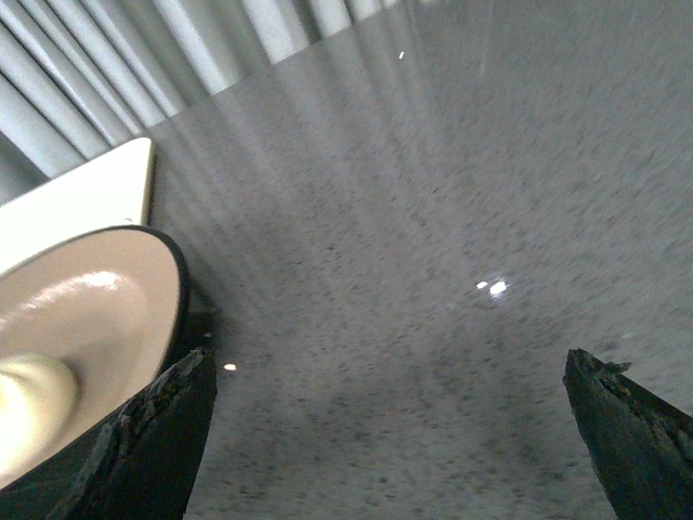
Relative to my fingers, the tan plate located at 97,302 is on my left.
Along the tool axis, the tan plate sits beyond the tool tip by 15 cm.
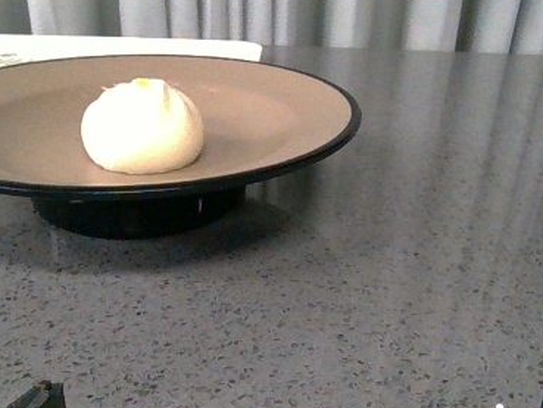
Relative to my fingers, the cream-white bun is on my left.
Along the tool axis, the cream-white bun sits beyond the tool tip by 18 cm.
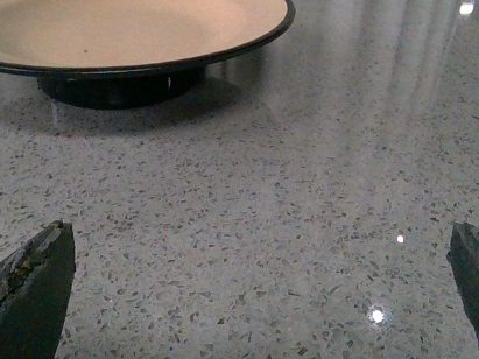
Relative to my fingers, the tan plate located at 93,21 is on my left.
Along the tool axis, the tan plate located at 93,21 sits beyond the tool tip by 26 cm.
